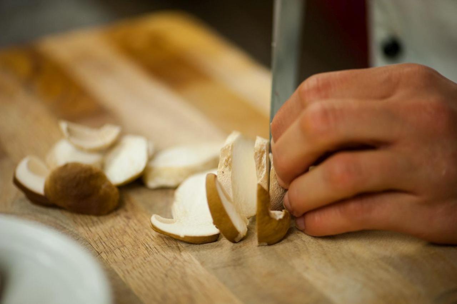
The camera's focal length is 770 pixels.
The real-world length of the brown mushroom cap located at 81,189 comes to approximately 0.05 meters.
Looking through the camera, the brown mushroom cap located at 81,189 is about 0.46 meters away.
